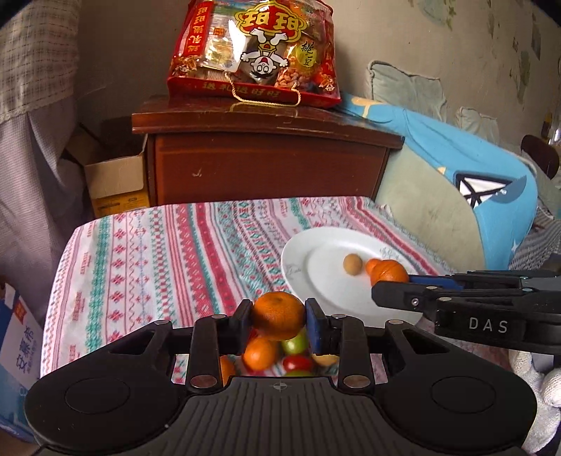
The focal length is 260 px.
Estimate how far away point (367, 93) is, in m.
0.644
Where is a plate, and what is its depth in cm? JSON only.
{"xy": [312, 257], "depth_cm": 35.6}
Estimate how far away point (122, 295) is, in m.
0.251
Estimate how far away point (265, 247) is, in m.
0.358
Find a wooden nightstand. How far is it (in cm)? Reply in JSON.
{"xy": [209, 149], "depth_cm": 35.6}
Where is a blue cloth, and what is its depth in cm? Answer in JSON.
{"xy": [452, 151], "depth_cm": 37.0}
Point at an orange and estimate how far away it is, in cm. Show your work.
Position in the image: (277, 312)
Opposite edges: (278, 291), (278, 340)
Size in the image = 340 − 291 = 49 px
Physical size ≈ 2.8 cm
Depth = focal length × physical size / size in the image = 260 × 2.8 / 49 = 14.9 cm
